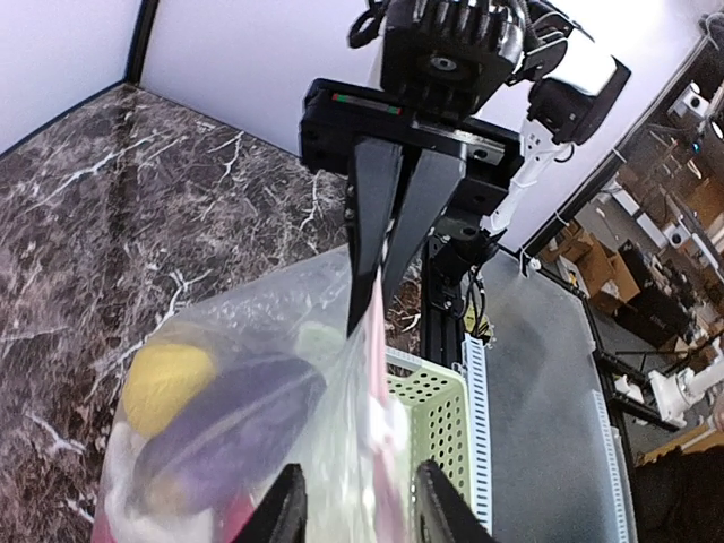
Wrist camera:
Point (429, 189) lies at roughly 0.150 metres from the camera.
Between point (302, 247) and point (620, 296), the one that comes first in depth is point (302, 247).
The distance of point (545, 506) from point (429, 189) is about 0.551 metres.
